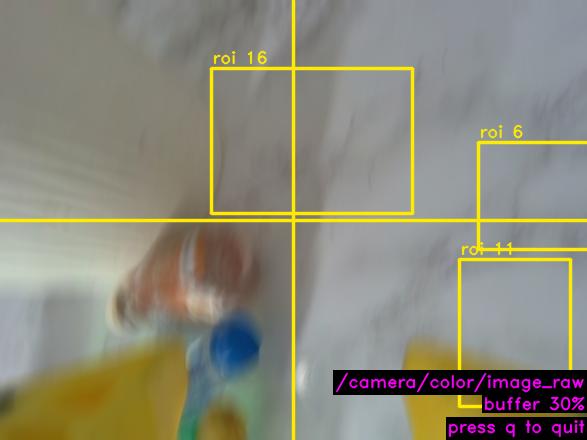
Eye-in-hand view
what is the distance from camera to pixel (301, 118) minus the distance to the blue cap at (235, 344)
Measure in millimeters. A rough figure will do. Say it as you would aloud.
fifty-six millimetres

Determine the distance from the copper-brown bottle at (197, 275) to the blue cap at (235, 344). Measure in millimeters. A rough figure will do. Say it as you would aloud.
fifty-one millimetres

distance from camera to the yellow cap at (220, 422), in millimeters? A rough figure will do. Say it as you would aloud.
two hundred twenty-five millimetres

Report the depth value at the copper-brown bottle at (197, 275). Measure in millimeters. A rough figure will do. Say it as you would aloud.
two hundred twenty-seven millimetres

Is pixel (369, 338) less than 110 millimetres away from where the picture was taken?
nope

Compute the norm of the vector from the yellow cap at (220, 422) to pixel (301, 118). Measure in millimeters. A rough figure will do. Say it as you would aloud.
two hundred twenty-four millimetres

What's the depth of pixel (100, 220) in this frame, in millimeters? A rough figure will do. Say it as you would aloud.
two hundred forty-three millimetres

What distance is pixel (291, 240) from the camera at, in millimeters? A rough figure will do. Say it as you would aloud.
two hundred seventy millimetres

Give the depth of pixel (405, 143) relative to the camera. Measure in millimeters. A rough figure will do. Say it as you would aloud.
two hundred thirty-eight millimetres

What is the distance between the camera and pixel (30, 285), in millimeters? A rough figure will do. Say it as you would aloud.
two hundred sixty-four millimetres

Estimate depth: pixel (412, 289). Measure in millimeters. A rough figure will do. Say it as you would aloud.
two hundred seventeen millimetres

